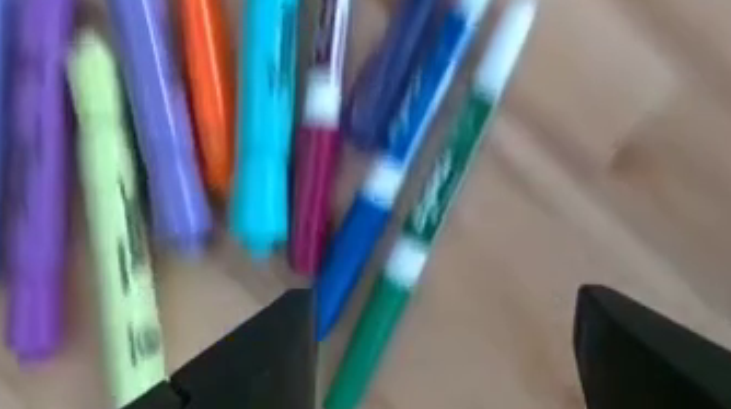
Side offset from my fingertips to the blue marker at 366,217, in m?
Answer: left 0.017 m
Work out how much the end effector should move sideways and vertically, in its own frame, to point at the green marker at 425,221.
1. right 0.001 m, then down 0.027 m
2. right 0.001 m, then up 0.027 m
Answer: 1.
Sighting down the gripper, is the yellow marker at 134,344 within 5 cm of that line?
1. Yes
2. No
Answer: 2.
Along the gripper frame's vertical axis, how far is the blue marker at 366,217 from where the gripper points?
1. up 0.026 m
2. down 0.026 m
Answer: 2.
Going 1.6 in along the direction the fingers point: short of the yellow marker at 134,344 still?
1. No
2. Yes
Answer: 2.
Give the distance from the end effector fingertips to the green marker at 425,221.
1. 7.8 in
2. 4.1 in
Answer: 2.
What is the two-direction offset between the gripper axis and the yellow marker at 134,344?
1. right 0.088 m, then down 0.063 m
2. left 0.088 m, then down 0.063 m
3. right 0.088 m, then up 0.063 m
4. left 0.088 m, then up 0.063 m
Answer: 2.
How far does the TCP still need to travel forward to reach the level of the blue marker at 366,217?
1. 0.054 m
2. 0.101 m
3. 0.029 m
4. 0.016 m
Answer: 2.
